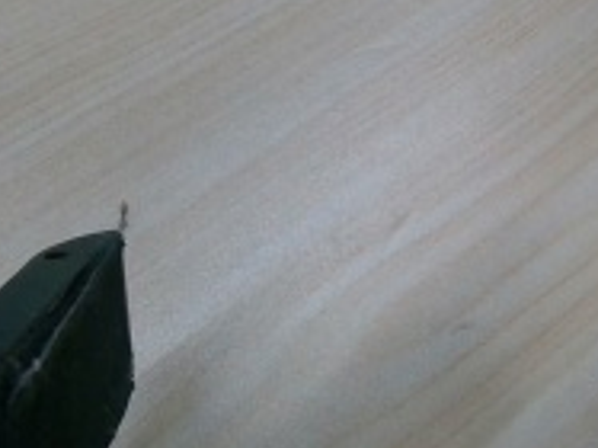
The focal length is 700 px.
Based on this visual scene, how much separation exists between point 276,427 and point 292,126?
60mm

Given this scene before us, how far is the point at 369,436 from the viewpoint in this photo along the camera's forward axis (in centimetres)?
11.6

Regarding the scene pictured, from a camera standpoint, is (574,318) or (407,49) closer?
(574,318)

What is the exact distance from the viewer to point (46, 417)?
7.3 cm

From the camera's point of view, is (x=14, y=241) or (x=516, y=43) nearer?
(x=14, y=241)

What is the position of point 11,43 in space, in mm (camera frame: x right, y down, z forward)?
(-61, -38, 149)

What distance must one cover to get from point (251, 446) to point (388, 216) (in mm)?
50

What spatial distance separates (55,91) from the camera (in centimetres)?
14.4

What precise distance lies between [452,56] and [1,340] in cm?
11.4

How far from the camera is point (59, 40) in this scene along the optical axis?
149mm

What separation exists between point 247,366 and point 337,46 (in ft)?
0.237

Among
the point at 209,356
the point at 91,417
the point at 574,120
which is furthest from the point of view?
the point at 574,120

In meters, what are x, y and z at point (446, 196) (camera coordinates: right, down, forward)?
(0.029, -0.005, 0.136)

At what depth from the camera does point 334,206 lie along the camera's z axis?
0.135 meters

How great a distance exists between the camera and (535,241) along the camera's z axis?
0.133m

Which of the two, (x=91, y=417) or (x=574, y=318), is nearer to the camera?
(x=91, y=417)

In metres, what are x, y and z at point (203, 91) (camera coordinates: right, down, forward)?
(-0.020, -0.028, 0.145)

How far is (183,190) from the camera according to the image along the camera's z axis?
13.5cm

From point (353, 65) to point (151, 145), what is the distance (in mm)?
46

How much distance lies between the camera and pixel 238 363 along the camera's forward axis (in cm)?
12.1

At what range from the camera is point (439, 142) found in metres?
0.142

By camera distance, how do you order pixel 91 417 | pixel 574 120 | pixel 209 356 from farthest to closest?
1. pixel 574 120
2. pixel 209 356
3. pixel 91 417

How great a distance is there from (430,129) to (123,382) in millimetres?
81
